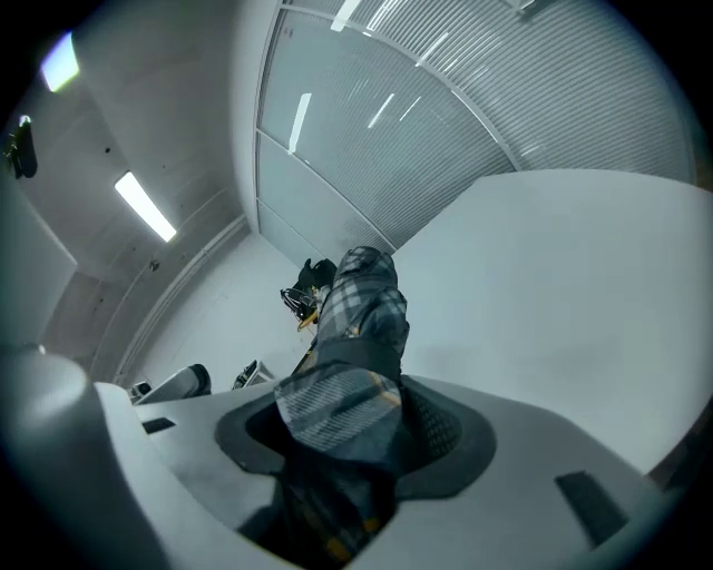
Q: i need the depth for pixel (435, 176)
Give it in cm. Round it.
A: About 80cm.
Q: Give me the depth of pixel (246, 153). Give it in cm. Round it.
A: Somewhere near 126cm.
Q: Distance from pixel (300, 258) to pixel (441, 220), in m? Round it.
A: 2.29m
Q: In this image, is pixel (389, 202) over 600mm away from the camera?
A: yes
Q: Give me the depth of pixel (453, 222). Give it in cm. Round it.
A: 56cm, roughly.
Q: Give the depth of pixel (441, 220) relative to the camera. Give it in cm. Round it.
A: Depth: 66cm.
